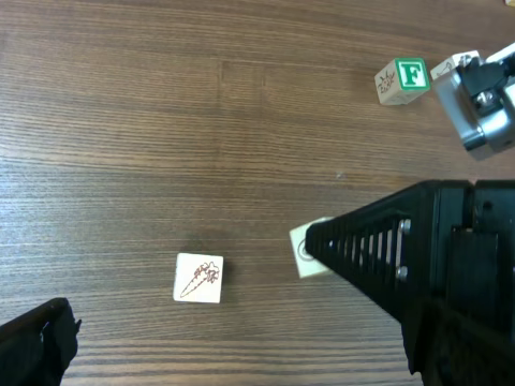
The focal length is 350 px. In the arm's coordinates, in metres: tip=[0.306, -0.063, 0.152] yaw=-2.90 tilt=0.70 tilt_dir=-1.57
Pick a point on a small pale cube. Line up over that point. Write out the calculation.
Small pale cube: pixel (197, 267)
Where the gripper would land: (201, 289)
Offset right in the picture ≈ -0.003 m
Offset up in the picture ≈ 0.013 m
Picture right, in the arm's axes = (cos(yaw), sin(yaw)) = (cos(-2.90), sin(-2.90)) = (-0.971, -0.239)
Picture up, in the arm's axes = (-sin(yaw), cos(yaw)) = (0.239, -0.971)
Move = offset right × picture right + offset up × picture up = -0.003 × (-0.971, -0.239) + 0.013 × (0.239, -0.971) = (0.006, -0.012) m
New position = tip + move = (0.306, -0.063) + (0.006, -0.012) = (0.312, -0.075) m
Length of the move = √(0.006² + (-0.012)²) = 0.013 m
Lined up before moving (within 0.02 m)? 0.013 < 0.02, so yes
